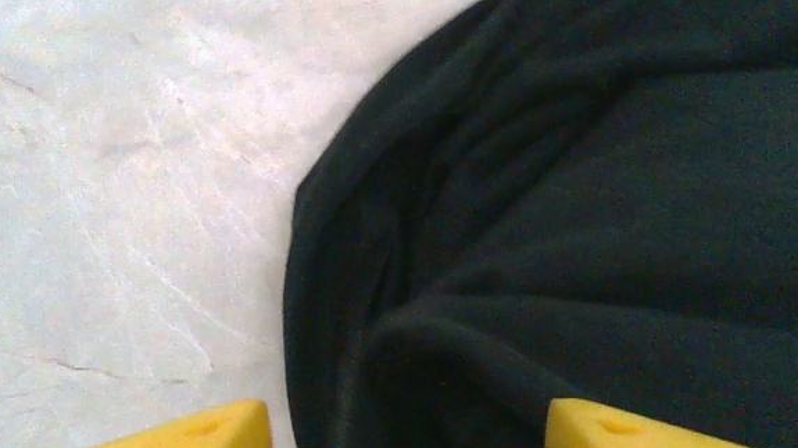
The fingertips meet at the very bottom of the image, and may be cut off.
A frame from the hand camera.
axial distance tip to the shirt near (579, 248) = 0.07 m
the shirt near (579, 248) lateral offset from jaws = right 0.05 m
